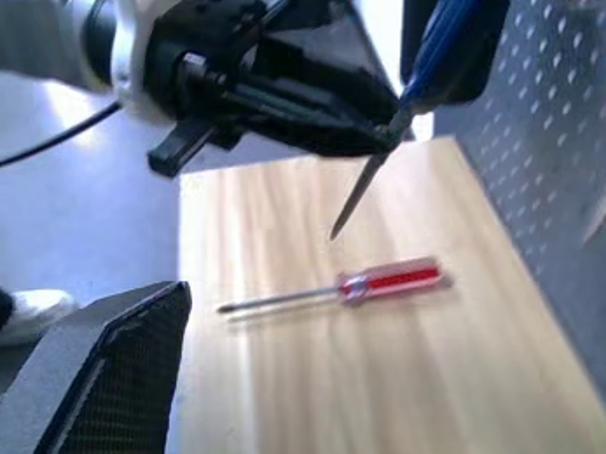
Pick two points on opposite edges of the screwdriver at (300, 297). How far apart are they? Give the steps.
True size ≈ 18.3 cm
Endpoints: (221, 314), (442, 269)
Apparent size = √((442 - 221)² + (314 - 269)²) = 226 px
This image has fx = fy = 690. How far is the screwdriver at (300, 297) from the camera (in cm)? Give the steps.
Distance = focal length · true size / apparent size = 690 · 18.3 / 226 = 55.9 cm
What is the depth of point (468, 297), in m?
0.55
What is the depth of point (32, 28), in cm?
32.0
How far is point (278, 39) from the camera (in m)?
0.33
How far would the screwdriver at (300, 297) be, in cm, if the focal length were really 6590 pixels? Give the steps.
Distance = focal length · true size / apparent size = 6590 · 18.3 / 226 = 533.6 cm
